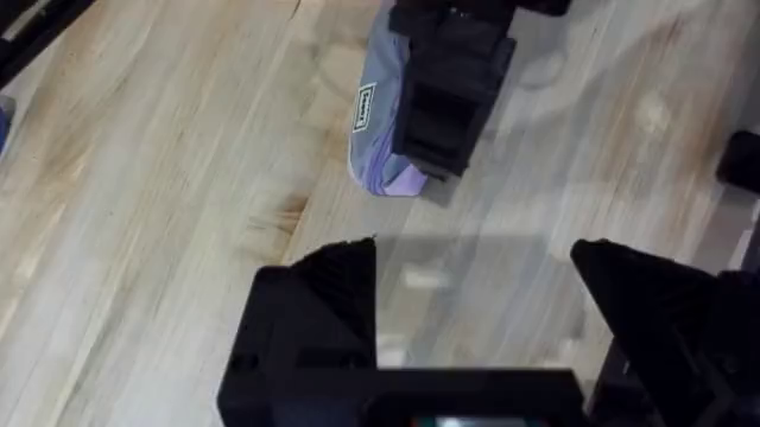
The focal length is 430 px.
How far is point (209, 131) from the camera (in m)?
0.423
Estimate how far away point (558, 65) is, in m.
0.391
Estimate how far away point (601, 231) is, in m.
0.369
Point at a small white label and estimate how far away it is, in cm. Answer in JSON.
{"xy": [365, 96], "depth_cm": 35.3}
